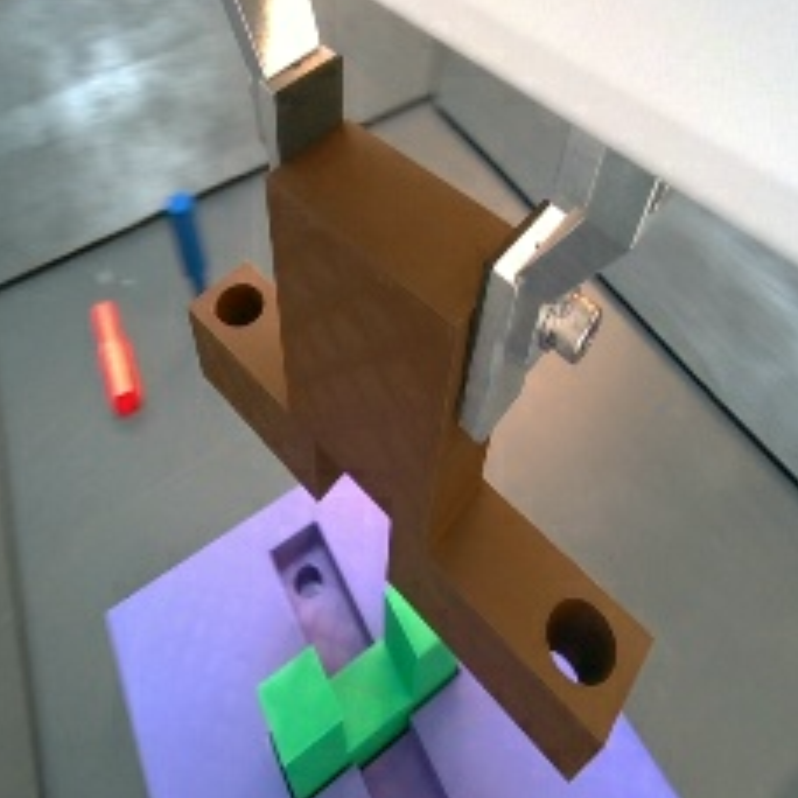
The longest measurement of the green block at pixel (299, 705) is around 61mm.
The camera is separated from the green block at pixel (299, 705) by 247mm.
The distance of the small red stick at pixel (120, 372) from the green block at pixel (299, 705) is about 310mm.
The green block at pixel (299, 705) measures 30mm across.
